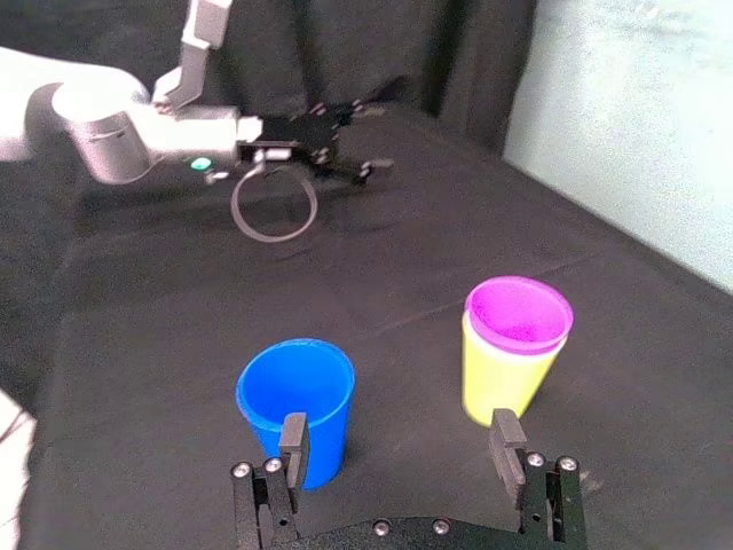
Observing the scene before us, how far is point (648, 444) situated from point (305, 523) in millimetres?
240

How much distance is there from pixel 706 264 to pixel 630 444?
550mm

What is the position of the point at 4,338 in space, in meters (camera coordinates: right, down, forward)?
(-0.791, 0.122, 0.963)

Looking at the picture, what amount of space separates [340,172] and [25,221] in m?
0.762

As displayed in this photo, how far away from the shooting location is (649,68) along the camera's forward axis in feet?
2.346

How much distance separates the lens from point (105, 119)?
1.261ft

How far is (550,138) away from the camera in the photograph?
946 millimetres

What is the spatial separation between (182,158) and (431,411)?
0.319 m

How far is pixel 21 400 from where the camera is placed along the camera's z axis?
106.1 centimetres

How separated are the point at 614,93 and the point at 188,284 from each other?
0.770 metres

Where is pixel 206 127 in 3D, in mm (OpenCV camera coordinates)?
(-151, -142, 412)

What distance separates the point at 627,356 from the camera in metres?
0.376

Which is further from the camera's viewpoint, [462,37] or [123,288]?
[462,37]

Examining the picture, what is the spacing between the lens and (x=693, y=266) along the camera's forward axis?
73.2cm

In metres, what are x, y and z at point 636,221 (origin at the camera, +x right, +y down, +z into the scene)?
(0.478, -0.109, 0.808)

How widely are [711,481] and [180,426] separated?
0.363 metres

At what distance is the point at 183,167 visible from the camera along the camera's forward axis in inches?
26.39

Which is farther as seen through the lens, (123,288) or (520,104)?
(520,104)

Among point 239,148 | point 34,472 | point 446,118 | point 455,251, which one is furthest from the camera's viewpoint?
point 446,118

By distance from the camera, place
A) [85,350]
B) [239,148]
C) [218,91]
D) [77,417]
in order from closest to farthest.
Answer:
[77,417] < [85,350] < [239,148] < [218,91]

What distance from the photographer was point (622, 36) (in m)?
0.744

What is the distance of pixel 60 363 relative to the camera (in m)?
0.372

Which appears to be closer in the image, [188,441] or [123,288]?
[188,441]
